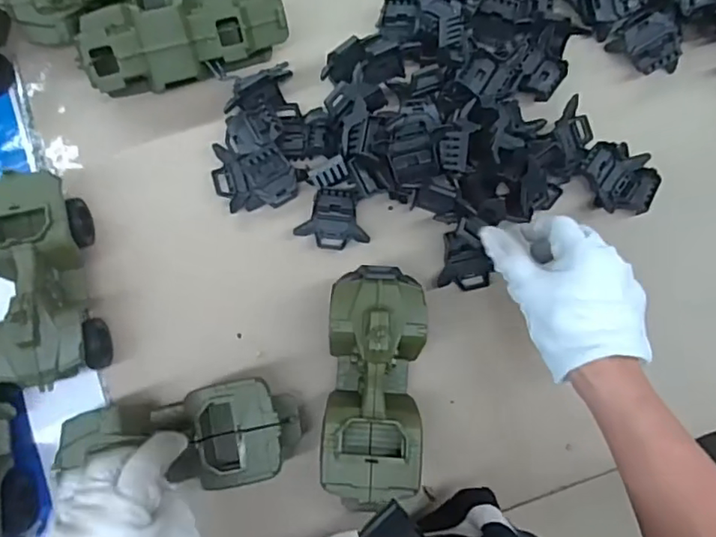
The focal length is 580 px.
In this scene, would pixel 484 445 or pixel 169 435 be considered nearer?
pixel 169 435

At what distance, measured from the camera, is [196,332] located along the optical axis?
0.53 m

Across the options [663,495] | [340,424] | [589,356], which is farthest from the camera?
[340,424]

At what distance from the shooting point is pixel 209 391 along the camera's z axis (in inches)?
17.76

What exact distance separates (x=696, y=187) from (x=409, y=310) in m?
0.31

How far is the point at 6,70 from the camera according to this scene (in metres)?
0.56

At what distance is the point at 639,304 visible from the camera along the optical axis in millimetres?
432

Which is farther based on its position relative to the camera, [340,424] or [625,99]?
[625,99]

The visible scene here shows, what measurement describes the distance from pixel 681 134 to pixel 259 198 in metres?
0.41

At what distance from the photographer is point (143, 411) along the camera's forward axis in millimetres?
476

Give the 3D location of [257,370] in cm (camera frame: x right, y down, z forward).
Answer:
(-9.2, 9.3, 52.3)

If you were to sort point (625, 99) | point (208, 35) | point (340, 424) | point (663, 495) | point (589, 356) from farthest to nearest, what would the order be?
1. point (625, 99)
2. point (208, 35)
3. point (340, 424)
4. point (589, 356)
5. point (663, 495)

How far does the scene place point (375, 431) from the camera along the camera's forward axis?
47.6 cm

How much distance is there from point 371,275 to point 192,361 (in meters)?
0.19

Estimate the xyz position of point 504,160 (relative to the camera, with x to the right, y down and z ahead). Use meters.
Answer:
(0.133, -0.098, 0.534)

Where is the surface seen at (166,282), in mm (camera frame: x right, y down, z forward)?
(-178, 13, 529)

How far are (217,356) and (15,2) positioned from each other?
37.0 cm

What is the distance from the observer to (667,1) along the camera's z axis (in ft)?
1.81

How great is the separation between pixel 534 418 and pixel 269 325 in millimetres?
253

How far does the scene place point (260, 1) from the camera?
513 millimetres

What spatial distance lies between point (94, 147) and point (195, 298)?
180mm

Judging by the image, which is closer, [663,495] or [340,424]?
[663,495]

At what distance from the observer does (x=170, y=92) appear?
1.801 ft
